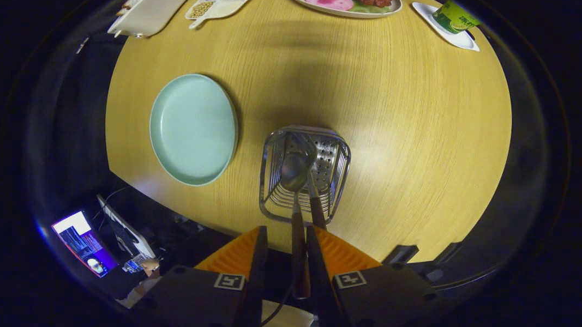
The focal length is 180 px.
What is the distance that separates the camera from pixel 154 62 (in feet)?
0.820

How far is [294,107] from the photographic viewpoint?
0.236 metres

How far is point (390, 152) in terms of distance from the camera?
22.7 cm

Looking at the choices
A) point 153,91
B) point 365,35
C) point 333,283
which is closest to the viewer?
point 333,283

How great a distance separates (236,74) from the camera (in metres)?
0.235

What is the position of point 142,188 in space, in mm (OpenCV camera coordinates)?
(-424, 85, 377)

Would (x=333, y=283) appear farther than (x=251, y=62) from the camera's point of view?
No

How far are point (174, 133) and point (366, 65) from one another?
1.141 feet

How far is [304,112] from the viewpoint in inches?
9.28

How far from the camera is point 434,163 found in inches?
8.44

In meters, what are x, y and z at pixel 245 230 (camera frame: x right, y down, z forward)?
(-0.091, 0.155, 0.330)

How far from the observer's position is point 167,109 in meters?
0.262

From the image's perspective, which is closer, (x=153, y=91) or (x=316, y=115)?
(x=316, y=115)

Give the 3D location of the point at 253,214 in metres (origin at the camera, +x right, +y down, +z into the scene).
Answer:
(-0.068, 0.108, 0.311)

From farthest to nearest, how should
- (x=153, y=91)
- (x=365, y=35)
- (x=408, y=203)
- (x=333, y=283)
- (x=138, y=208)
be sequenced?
(x=138, y=208)
(x=153, y=91)
(x=408, y=203)
(x=365, y=35)
(x=333, y=283)

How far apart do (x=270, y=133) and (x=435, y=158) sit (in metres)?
0.262

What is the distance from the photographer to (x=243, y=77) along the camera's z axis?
23.5 cm

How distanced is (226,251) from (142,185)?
1.540 ft

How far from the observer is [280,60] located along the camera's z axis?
0.217 meters

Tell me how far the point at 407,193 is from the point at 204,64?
0.422 meters

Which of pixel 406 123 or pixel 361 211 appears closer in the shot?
pixel 406 123

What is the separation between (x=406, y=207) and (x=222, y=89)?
1.193 feet

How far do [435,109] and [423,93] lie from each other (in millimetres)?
34
